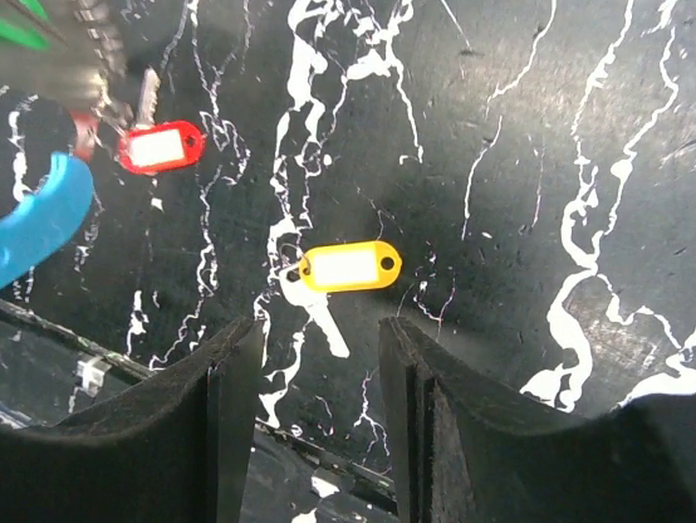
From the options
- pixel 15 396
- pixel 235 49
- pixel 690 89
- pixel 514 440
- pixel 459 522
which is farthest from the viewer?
pixel 15 396

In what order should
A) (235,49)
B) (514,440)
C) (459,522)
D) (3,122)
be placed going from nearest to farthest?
(514,440)
(459,522)
(235,49)
(3,122)

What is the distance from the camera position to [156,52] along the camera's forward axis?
0.243 meters

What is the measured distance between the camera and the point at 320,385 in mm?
253

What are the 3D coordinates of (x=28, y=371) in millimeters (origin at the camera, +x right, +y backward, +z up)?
(-211, -316, -72)

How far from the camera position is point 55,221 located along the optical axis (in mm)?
203

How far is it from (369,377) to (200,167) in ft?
0.444

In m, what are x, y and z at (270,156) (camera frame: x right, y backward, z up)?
(-0.037, -0.236, 0.050)

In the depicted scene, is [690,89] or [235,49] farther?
[235,49]

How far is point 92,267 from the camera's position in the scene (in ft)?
0.919

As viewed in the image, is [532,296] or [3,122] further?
[3,122]

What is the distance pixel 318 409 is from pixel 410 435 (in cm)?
14.9

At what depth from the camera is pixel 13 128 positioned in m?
0.277

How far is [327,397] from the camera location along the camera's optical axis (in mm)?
253

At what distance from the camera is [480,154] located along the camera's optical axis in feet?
0.690

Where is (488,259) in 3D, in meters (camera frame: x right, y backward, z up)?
(0.061, -0.218, 0.001)

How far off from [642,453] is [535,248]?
0.182 meters

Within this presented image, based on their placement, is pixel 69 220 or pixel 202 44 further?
pixel 202 44

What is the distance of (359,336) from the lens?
0.241 m

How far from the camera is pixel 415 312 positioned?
231 mm

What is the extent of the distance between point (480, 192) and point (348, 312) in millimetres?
83

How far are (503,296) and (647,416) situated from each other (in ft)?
0.607

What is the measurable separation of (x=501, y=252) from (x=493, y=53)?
0.269 feet
